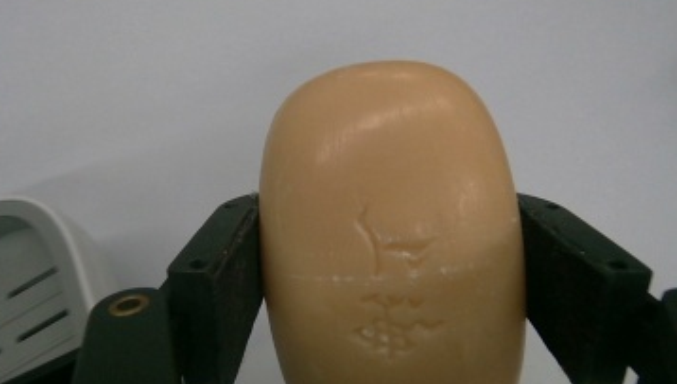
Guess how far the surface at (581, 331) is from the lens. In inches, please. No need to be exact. 3in
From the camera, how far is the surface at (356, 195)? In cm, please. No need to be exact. 8cm
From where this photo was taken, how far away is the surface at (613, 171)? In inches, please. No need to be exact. 9in
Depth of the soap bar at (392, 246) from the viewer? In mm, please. 75mm
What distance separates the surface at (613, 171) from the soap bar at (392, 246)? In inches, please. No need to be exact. 8in
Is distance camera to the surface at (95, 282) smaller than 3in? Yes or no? no
